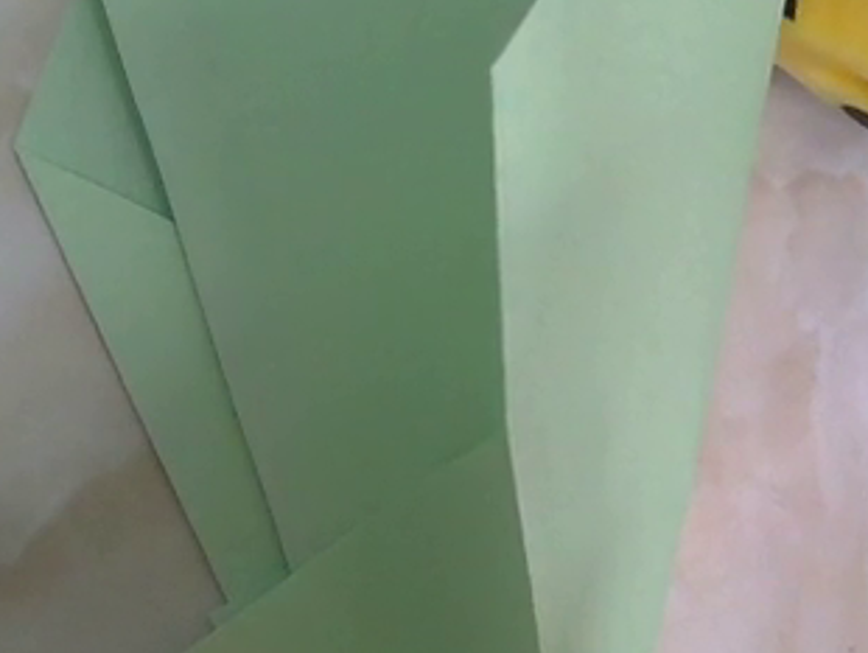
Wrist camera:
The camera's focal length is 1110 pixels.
**How long is the paper at [85, 158], measured along its longest visible side? Report lengths in mm.**
48 mm

**Estimate the distance from the camera to the paper at [85, 158]. Report lengths in mm.**
90 mm

